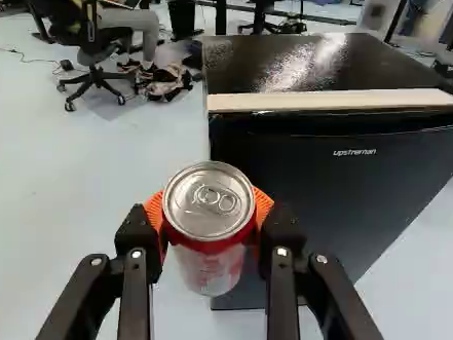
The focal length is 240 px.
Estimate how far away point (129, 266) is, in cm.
11.9
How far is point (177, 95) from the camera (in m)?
2.114
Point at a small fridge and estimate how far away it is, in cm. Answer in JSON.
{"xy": [349, 131], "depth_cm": 38.7}
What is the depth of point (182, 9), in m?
3.294
